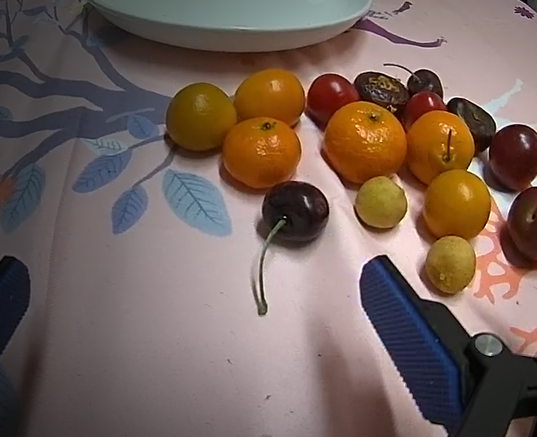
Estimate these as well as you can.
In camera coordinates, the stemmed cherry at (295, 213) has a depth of 17 centimeters.
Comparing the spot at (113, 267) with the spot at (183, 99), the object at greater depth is the spot at (183, 99).
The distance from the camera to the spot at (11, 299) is 9 centimeters.
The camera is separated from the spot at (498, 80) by 31 centimeters.
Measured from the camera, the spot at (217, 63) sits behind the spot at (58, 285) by 11 centimeters.
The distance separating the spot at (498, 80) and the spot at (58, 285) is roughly 36 centimeters.
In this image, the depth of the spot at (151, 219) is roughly 18 centimeters.
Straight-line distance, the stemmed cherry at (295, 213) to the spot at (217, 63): 15 centimeters.
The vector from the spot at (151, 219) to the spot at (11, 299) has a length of 9 centimeters.
